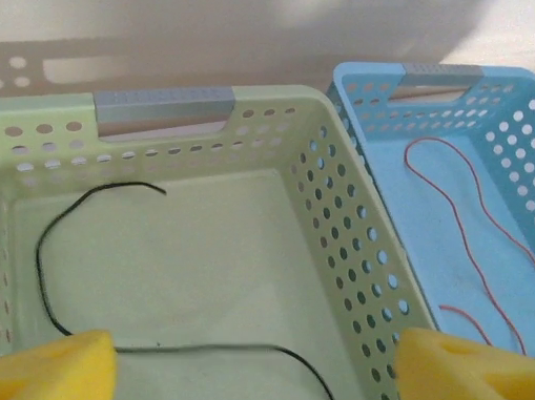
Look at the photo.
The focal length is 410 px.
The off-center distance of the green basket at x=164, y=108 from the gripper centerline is 5.0 cm left.
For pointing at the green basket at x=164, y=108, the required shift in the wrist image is up.
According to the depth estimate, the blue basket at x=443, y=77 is 31.8 cm from the camera.
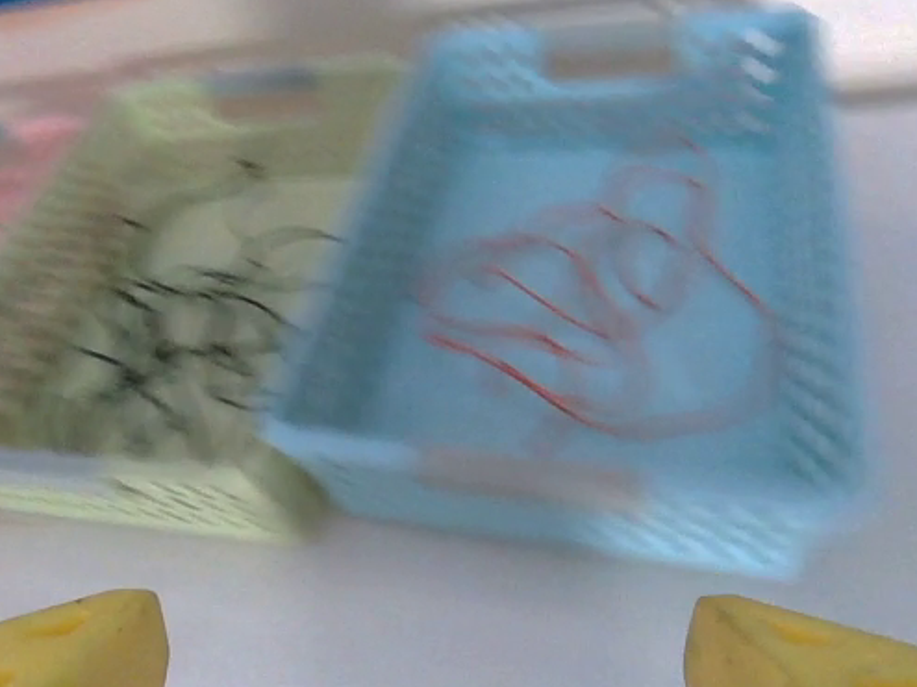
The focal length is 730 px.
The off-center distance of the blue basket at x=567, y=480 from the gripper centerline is 4.7 cm right.
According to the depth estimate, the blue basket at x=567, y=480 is 23.8 cm from the camera.
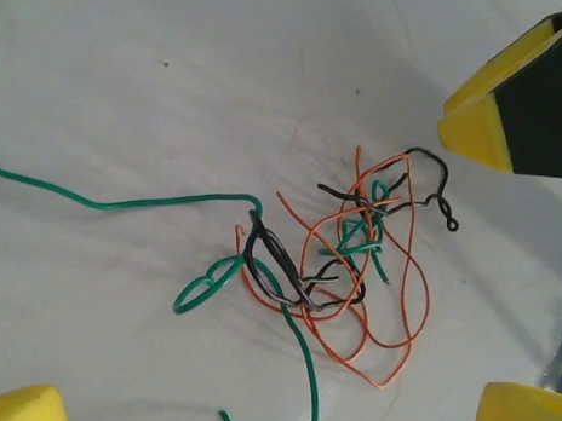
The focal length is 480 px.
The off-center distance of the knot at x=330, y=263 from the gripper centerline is 3.3 cm right.
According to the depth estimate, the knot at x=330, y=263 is 25.5 cm from the camera.
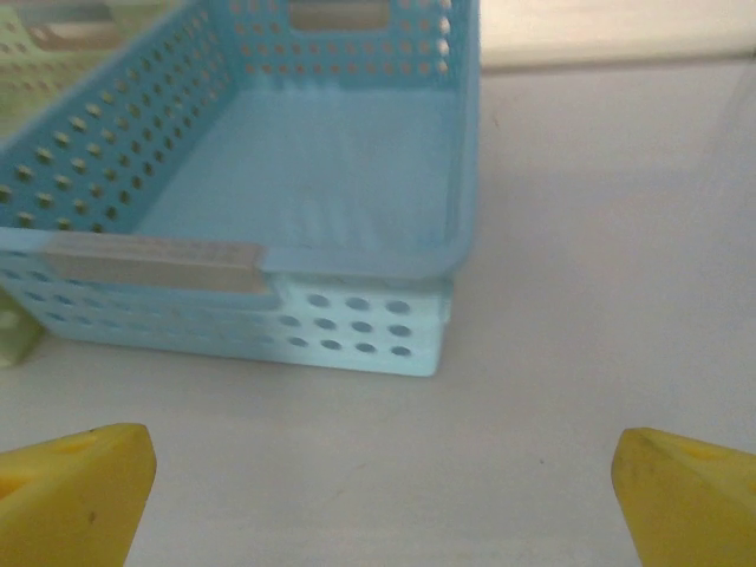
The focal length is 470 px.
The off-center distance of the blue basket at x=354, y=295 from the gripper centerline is 0.9 cm left.
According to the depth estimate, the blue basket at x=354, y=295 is 15.4 cm from the camera.
